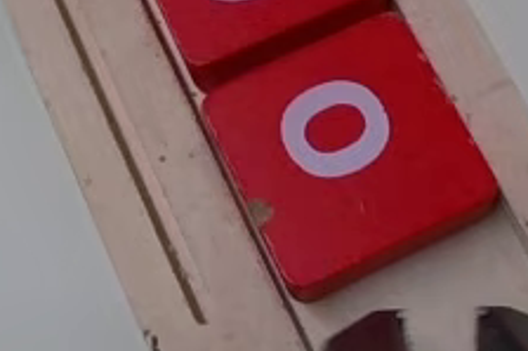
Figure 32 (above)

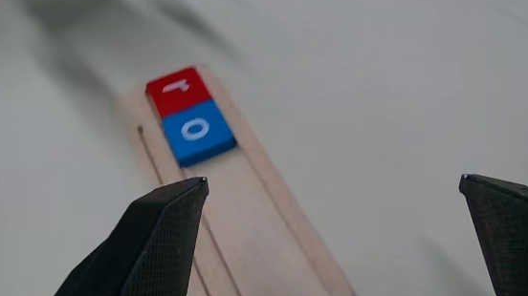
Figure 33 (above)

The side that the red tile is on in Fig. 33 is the left.
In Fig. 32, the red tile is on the right.
